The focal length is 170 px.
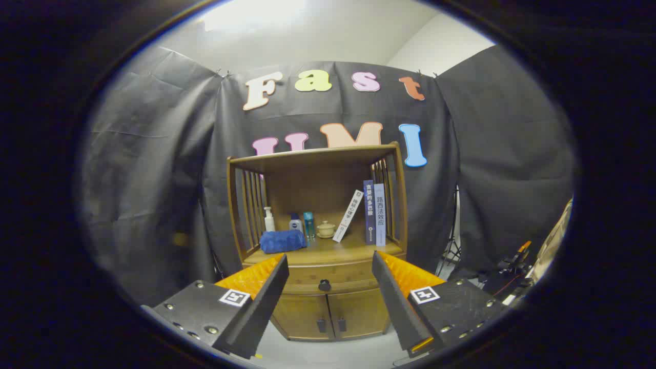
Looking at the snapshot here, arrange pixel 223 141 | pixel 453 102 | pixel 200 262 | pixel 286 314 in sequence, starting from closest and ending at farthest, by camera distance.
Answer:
pixel 286 314 → pixel 200 262 → pixel 223 141 → pixel 453 102

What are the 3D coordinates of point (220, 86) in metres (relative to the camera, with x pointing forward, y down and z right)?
(0.745, -0.848, -0.790)

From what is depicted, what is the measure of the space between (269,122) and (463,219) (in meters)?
1.499

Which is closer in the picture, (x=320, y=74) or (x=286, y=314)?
(x=286, y=314)

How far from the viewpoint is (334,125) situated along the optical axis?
0.841m

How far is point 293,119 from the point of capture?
84.2 centimetres

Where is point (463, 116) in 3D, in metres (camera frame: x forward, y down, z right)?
(0.839, -0.645, 0.986)

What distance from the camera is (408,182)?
0.910 m

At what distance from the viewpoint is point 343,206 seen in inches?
32.59

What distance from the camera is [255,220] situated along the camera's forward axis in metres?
0.654

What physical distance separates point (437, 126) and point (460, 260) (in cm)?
122.3

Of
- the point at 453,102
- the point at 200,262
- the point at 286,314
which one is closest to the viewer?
the point at 286,314

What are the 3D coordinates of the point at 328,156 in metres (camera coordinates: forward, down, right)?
(0.558, -0.135, -0.012)

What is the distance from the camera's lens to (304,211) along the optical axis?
0.816m

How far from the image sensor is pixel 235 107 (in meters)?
0.807

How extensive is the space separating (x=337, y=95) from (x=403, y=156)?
586 mm

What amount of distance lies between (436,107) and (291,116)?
3.462ft

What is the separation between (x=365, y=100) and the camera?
2.926 feet

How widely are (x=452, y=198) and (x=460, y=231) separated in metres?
0.332

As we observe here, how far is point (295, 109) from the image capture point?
2.780ft

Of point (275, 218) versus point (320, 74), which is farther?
point (320, 74)

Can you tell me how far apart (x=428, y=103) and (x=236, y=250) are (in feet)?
5.505
